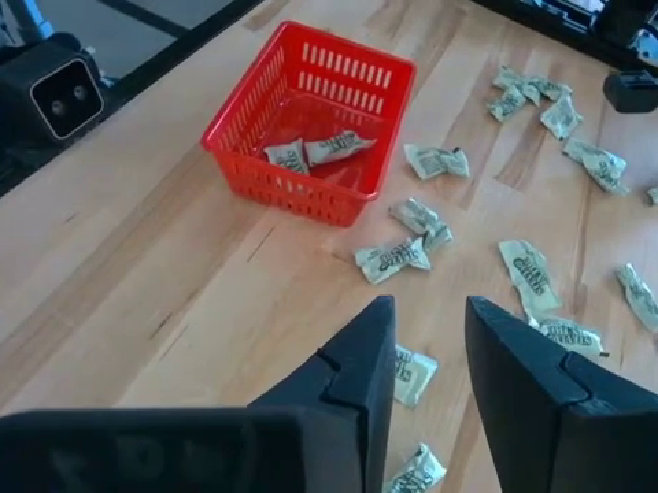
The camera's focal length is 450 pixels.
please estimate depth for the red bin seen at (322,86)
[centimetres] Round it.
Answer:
38
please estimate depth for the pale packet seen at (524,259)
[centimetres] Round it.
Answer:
34
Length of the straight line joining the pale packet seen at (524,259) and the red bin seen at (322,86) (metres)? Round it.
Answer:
0.22
